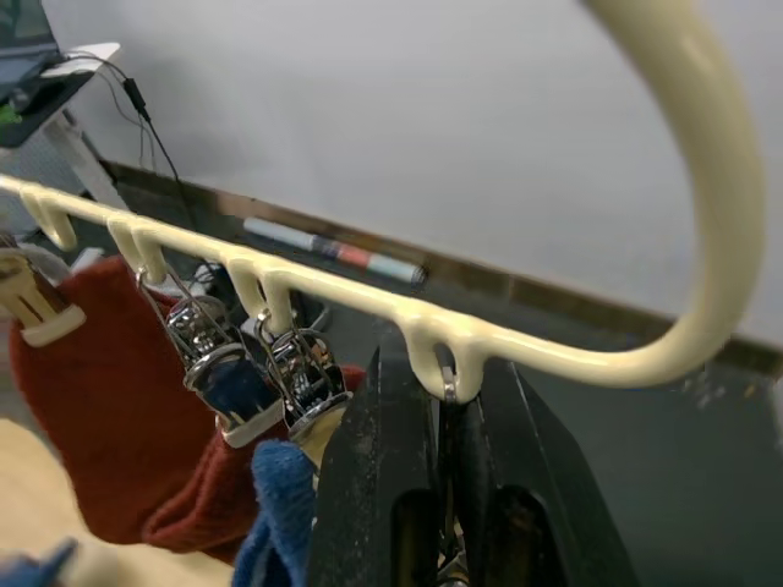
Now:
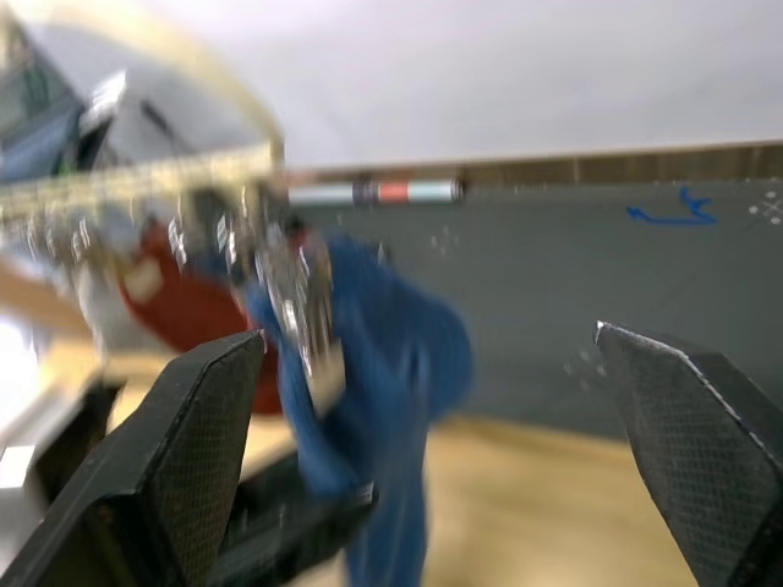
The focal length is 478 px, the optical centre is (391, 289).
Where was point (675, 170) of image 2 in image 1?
[627, 324]
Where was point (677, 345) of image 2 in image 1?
on the gripper
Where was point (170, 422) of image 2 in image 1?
on the gripper
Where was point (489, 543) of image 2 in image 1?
out of view
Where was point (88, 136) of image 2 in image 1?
[49, 89]
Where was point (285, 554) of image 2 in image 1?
out of view
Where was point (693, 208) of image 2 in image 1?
hidden
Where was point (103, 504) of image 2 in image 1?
on the gripper
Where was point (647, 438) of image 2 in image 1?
on the gripper
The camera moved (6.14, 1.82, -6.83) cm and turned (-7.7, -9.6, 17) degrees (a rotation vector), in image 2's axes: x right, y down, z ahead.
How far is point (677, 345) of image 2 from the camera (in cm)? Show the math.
Same point in image 1: it moves with the camera, so can't triangulate
Estimated depth ≈ 7.9 cm
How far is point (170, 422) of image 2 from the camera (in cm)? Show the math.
Same point in image 1: it moves with the camera, so can't triangulate
Estimated depth ≈ 6.5 cm
